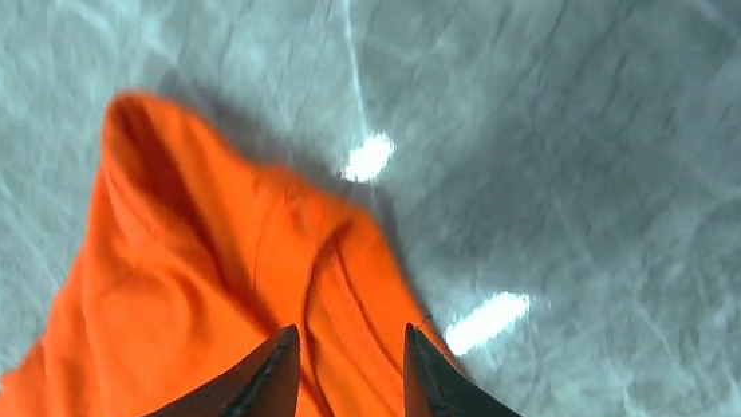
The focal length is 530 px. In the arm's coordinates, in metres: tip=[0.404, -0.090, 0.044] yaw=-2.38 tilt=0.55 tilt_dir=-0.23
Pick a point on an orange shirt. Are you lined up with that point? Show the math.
Orange shirt: pixel (213, 248)
Spot straight below the gripper: (380, 299)
Gap right in the image: about -0.053 m
Gap up in the image: about 0.016 m
Image right, in the arm's axes = (cos(yaw), sin(yaw)) = (cos(-2.38), sin(-2.38)) = (-0.724, -0.690)
Image up, in the arm's axes = (-sin(yaw), cos(yaw)) = (0.690, -0.724)
Move = gap right * image right + gap up * image up = -0.053 * (-0.724, -0.690) + 0.016 * (0.690, -0.724) = (0.049, 0.025) m
Target = tip + move = (0.404, -0.090) + (0.049, 0.025) = (0.453, -0.065) m
Length of the move = sqrt(0.049^2 + 0.025^2) = 0.055 m
Lined up (within 0.02 m)? 0.055 >= 0.02, so no
